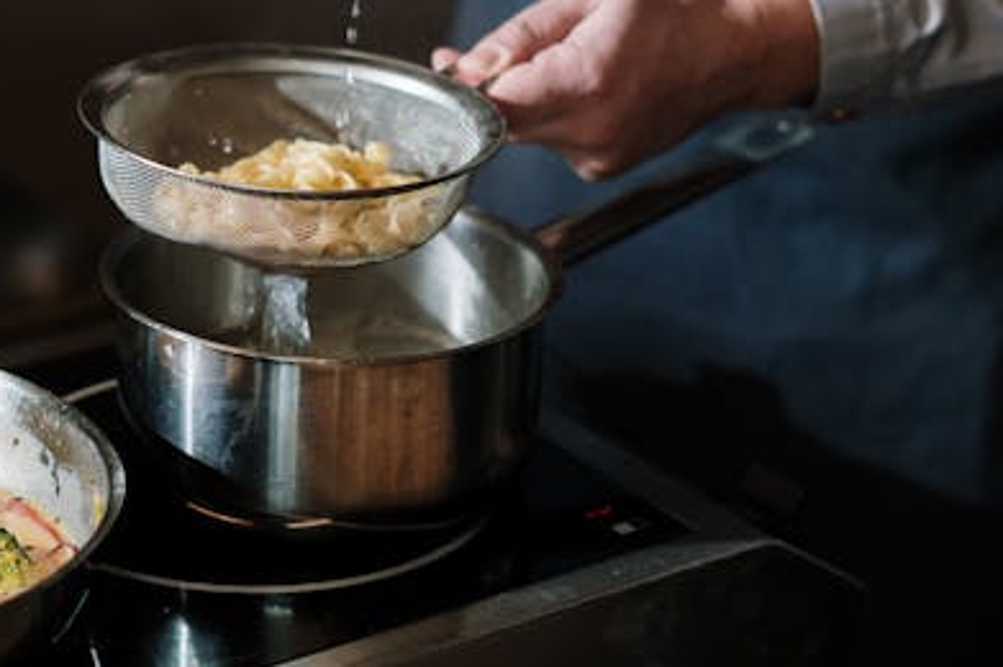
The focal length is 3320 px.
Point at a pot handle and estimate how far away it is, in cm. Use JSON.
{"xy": [673, 188], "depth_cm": 138.1}
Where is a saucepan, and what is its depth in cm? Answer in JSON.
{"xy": [370, 357], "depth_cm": 119.4}
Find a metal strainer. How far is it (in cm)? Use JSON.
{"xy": [265, 114], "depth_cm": 135.9}
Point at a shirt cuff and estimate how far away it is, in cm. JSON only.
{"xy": [850, 32], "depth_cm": 143.1}
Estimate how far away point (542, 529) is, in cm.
125.1
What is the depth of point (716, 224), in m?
1.612
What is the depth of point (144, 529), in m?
1.233
